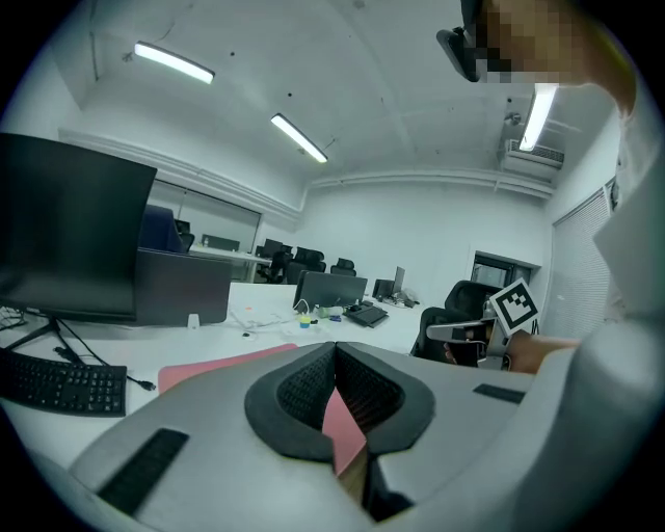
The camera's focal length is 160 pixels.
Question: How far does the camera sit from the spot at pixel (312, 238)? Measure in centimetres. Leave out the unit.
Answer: 385.7

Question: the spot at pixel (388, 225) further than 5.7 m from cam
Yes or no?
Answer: No.

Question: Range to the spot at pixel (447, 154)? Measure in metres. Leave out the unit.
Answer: 2.158

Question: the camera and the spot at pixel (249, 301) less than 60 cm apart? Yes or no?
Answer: No.

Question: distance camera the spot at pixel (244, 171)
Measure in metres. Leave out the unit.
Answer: 2.797

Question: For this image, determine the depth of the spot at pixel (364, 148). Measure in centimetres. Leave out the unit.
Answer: 267.8

